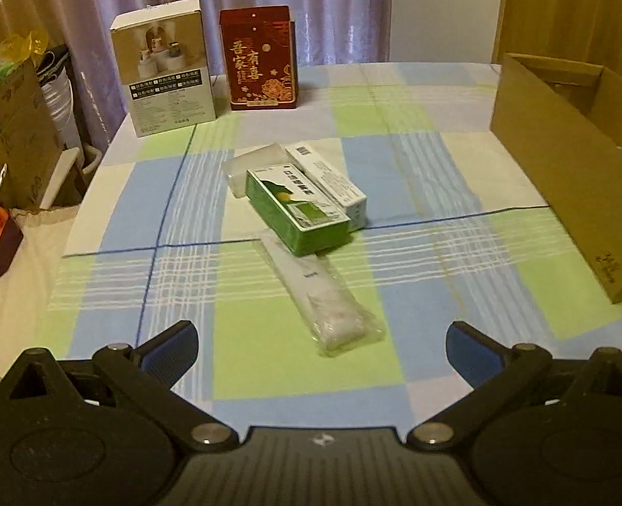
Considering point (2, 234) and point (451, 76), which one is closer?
point (451, 76)

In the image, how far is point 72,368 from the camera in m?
0.09

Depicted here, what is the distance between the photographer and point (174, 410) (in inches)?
2.71

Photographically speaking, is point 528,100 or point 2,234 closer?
point 528,100

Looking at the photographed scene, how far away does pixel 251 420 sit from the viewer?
0.26 metres

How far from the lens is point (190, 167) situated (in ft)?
1.54

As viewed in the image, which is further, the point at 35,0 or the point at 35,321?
the point at 35,0

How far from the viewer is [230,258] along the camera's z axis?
0.37 m

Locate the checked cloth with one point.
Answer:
(432, 172)

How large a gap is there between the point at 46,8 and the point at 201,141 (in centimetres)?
138.1

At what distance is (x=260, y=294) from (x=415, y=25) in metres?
1.16

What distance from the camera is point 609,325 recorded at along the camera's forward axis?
27.8 cm

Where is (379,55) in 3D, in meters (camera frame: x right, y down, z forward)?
(0.295, -0.853, 1.468)

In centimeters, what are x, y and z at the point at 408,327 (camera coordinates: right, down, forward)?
(8.1, 6.2, 30.5)

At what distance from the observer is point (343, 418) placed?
25.4cm

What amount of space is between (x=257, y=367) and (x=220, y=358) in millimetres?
31

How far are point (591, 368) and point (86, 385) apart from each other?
0.13 m

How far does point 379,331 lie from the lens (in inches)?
11.94
